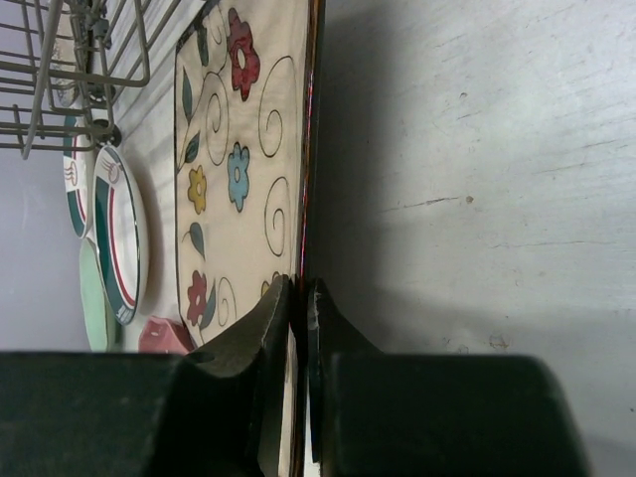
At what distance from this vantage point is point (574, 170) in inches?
4.16

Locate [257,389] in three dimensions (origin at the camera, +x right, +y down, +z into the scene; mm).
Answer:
(-12, 30, 80)

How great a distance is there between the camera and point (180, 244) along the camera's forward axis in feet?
0.992

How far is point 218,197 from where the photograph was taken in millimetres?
237

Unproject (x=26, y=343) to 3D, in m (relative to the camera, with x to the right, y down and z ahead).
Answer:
(-0.517, 0.175, 0.681)

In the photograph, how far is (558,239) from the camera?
4.34 inches

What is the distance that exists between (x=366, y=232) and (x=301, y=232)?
0.139 feet

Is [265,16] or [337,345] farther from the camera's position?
[265,16]

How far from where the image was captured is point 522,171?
11.6 centimetres

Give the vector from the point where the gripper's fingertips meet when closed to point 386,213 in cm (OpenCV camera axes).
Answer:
(3.4, -2.9, 1.0)

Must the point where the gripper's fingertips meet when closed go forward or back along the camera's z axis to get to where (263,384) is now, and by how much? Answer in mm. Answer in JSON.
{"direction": "back", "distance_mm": 63}

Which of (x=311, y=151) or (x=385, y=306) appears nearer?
(x=311, y=151)

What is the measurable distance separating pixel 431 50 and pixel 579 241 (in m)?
0.081

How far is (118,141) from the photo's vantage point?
0.450 m

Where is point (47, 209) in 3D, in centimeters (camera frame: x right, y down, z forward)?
(-50.3, -6.5, 71.4)

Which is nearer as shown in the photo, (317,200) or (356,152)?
(356,152)

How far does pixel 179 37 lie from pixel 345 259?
0.779ft

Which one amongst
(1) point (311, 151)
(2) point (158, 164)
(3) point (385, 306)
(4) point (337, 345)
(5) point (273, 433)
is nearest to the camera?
(4) point (337, 345)

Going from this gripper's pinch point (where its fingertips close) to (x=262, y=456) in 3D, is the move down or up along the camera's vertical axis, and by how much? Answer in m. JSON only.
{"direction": "down", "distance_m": 0.032}

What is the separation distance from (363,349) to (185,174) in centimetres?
24.0

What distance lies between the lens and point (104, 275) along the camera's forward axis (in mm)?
501

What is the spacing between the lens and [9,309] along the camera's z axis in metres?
0.670

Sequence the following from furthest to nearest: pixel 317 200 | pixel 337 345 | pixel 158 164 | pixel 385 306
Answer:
1. pixel 158 164
2. pixel 317 200
3. pixel 385 306
4. pixel 337 345

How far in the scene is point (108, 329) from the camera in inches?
21.13

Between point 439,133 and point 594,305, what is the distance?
0.236 feet

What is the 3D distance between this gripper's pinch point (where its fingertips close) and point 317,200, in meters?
0.057

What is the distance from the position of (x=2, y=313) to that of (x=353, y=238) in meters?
0.755
